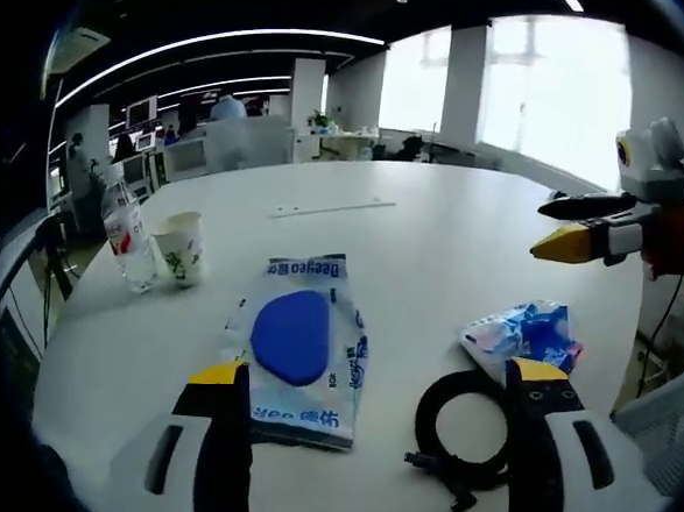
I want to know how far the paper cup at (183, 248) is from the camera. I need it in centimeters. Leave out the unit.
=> 25.5
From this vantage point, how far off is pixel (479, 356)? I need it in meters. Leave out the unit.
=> 0.176
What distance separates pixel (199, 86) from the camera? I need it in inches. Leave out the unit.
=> 164.8
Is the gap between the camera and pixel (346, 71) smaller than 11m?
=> yes
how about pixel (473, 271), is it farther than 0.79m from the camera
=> no
